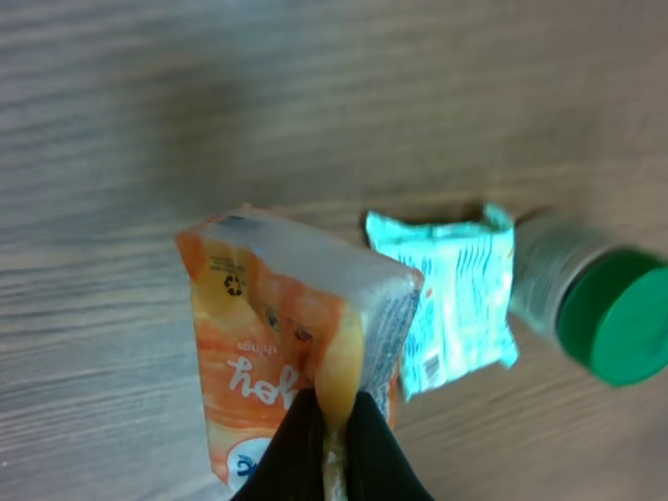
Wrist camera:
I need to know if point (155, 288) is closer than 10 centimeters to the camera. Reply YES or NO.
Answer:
NO
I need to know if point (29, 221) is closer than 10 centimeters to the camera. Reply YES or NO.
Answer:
NO
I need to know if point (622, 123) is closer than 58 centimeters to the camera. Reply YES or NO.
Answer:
YES
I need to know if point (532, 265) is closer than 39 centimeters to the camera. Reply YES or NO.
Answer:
YES
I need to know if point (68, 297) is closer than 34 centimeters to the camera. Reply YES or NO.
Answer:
YES
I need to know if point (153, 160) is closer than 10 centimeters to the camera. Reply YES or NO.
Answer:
NO
